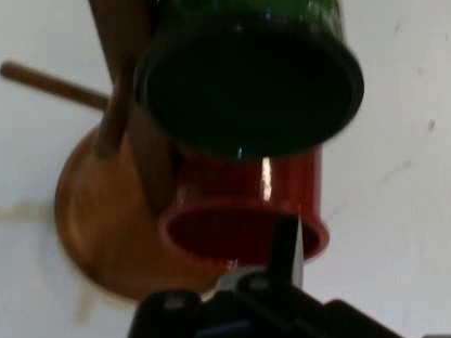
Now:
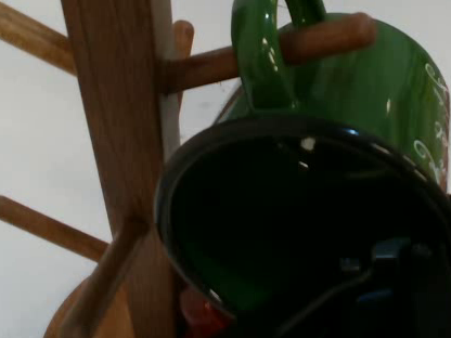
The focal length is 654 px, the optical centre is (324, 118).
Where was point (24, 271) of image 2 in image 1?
[27, 136]
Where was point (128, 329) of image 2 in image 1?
[129, 173]
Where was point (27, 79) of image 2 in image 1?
out of view
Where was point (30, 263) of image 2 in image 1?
[31, 129]
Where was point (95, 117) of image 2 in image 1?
out of view
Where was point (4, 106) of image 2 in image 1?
out of view
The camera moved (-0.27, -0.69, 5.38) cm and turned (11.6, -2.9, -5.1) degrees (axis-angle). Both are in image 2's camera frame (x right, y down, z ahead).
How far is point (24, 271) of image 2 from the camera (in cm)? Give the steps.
Same point in image 1: (27, 136)
Lens distortion: small
Without the rotation = (27, 136) rotated by (-11.6, 2.9, 5.1) degrees = (54, 244)
Shift in x = 54 - 24 = 30 px
Pixels from centre = 54 - 324 = -270 px
Depth = (focal length · move right - pixels from centre · move ahead) / shift = (654 · (-0.27) - (-270) · 5.38) / 30 = (-176.58 - (-1452.6)) / 30 = 1276.02 / 30 = 42.5 cm
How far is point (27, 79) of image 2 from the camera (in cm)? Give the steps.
Same point in image 1: out of view, so can't triangulate
Depth by eye ≈ 53.1 cm
